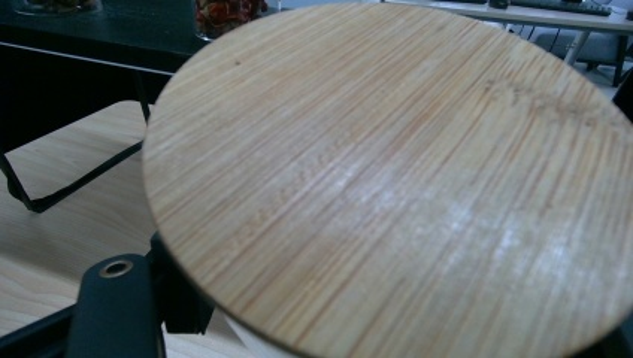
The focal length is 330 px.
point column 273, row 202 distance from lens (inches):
2
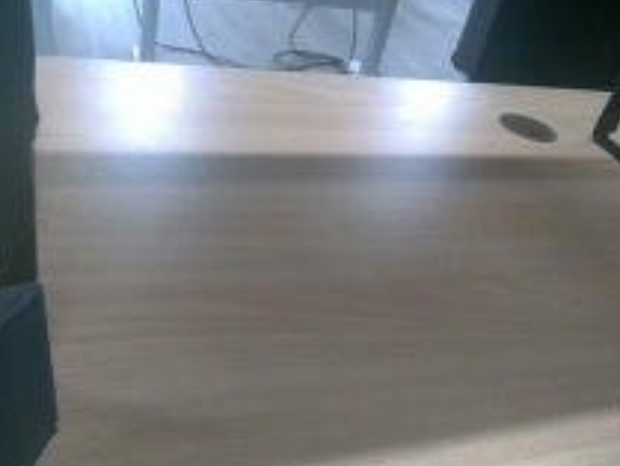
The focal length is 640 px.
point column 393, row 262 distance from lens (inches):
14
